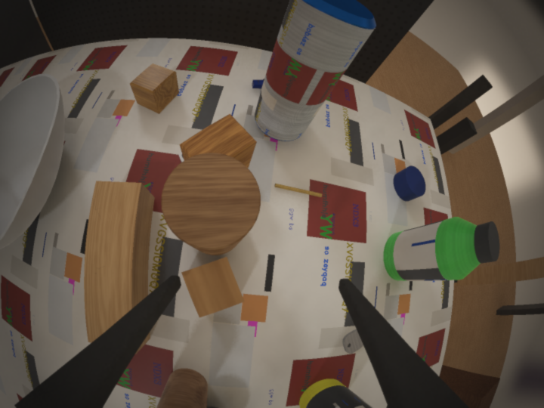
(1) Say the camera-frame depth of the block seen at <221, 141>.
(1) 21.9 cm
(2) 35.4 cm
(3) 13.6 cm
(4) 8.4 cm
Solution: 3
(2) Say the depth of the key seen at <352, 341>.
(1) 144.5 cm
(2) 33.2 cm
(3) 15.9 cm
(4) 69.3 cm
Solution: 3
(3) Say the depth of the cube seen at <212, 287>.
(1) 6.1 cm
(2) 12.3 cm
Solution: 2
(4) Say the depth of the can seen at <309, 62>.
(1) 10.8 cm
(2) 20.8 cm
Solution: 1
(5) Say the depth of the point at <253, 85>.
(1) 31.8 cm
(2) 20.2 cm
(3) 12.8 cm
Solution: 2
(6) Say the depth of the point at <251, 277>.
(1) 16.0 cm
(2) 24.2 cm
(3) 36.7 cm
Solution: 1
